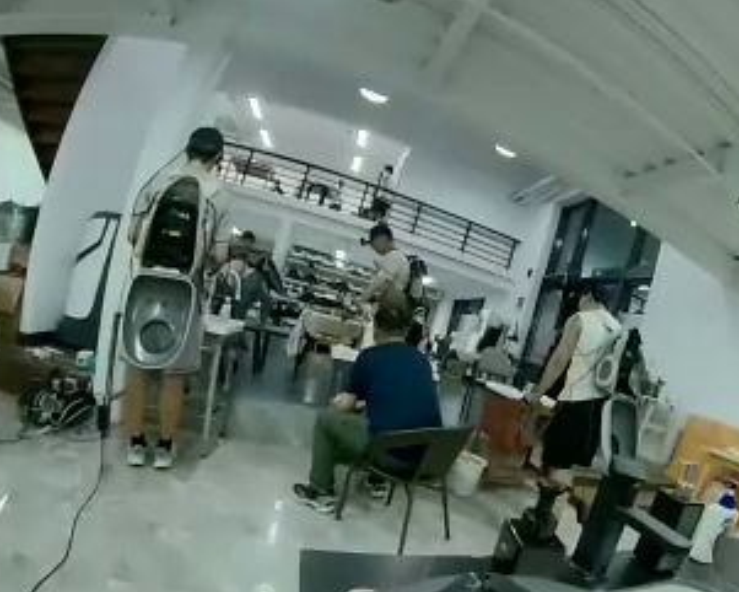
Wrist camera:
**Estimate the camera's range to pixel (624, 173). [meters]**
2.77 m

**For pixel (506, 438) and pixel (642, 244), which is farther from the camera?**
pixel (642, 244)

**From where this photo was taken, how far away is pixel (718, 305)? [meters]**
3.05 m

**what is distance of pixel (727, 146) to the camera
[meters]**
1.79 m

